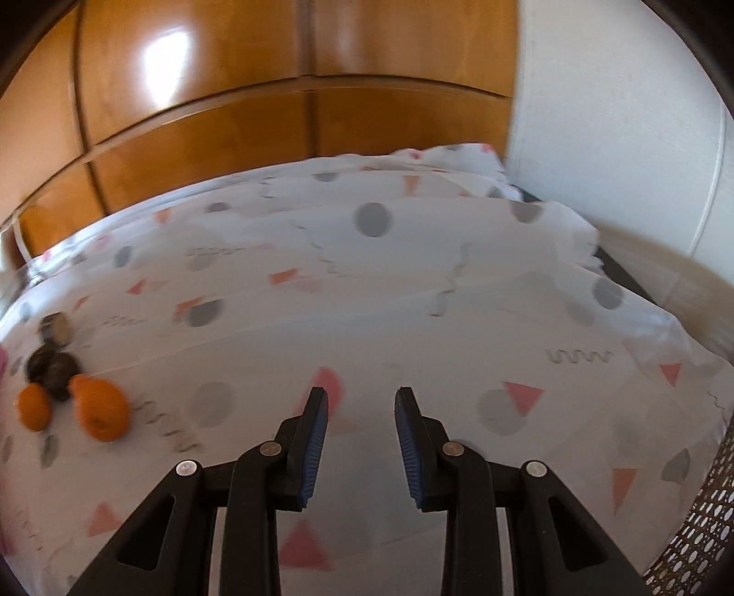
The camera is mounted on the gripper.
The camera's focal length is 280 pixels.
- Compute the depth of the spot at pixel column 282, row 506 in camera coordinates. (Unit: centimeters)
- The depth is 6.2 cm.
- Compute the depth of the spot at pixel column 404, row 435 in camera coordinates. (Unit: centimeters)
- The depth is 9.2 cm.
- Compute the depth of the spot at pixel column 295, row 532 in camera coordinates. (Unit: centimeters)
- The depth is 9.6 cm.
- Compute the depth of the spot at pixel column 386, row 173 in camera coordinates. (Unit: centimeters)
- The depth is 31.2 cm.
- Compute the depth of the spot at pixel column 422, row 158 in camera coordinates. (Unit: centimeters)
- The depth is 36.0 cm.
- Compute the depth of the spot at pixel column 378, row 535 in camera coordinates. (Unit: centimeters)
- The depth is 9.6 cm.
- Give me the depth of the spot at pixel column 251, row 278. (Unit: centimeters)
- Looks like 22.3 cm.
- how far is it the spot at pixel column 386, row 173 to the spot at pixel column 378, row 535
(Unit: centimeters)
- Around 34.9 cm.
